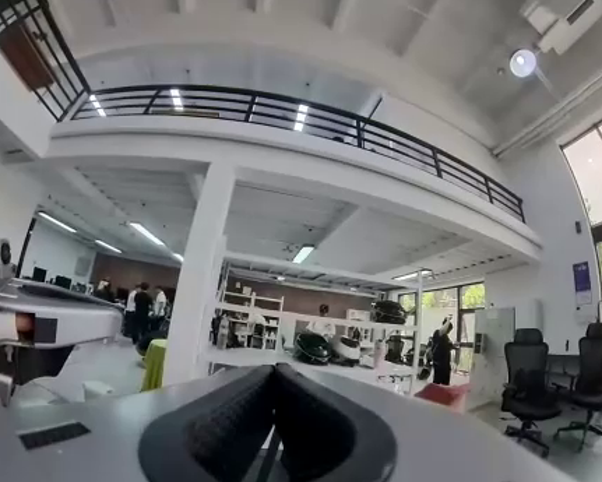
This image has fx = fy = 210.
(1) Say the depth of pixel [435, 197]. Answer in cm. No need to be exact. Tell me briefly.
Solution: It's roughly 243 cm from the lens.
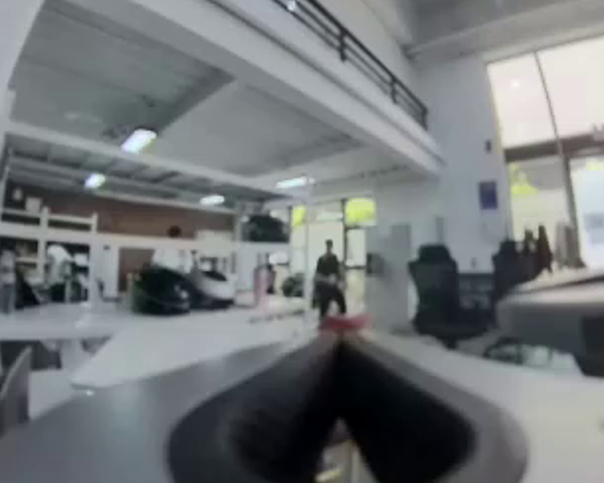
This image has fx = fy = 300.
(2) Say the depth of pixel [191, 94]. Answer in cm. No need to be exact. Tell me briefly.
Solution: It's roughly 260 cm from the lens.
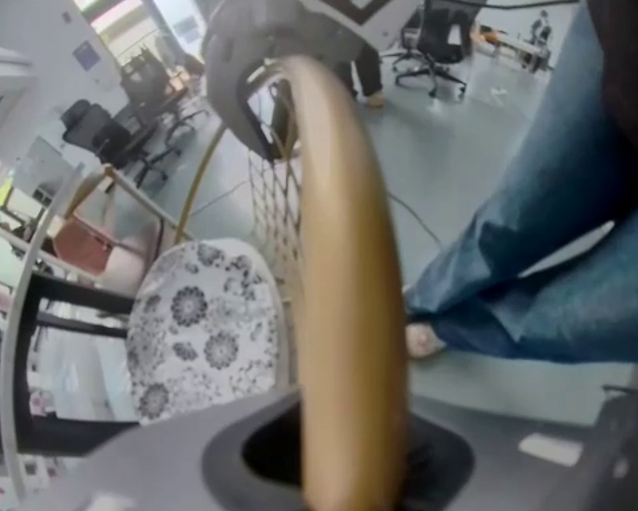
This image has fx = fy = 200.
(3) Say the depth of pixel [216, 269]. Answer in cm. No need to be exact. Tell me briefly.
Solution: It's roughly 37 cm from the lens.
